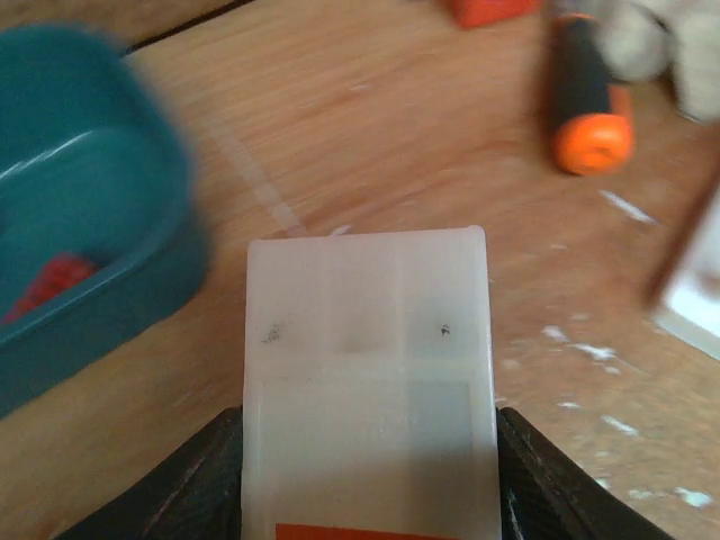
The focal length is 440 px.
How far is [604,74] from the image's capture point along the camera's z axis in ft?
0.77

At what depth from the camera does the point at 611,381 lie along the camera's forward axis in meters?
0.20

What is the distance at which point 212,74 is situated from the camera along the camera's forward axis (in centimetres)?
29.3

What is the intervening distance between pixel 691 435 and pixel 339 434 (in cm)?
18.1

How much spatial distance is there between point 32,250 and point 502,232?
0.25 m

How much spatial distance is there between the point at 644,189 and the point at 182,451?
26.6 cm

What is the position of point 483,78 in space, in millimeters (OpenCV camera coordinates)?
(76, -130, 288)

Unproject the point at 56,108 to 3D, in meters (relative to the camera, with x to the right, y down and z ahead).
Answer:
(-0.173, -0.093, 0.241)

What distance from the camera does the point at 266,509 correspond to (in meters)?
0.08

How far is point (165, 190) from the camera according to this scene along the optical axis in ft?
0.80

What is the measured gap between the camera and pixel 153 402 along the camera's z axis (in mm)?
196

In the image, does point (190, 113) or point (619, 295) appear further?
point (190, 113)

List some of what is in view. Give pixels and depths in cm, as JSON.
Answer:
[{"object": "white plastic block", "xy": [369, 371], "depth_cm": 8.4}]

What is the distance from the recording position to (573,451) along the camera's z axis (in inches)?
7.21

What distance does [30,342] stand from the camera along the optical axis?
0.508 ft

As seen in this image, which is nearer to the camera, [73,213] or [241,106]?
[73,213]

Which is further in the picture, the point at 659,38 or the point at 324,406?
the point at 659,38

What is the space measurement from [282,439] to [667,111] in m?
0.31
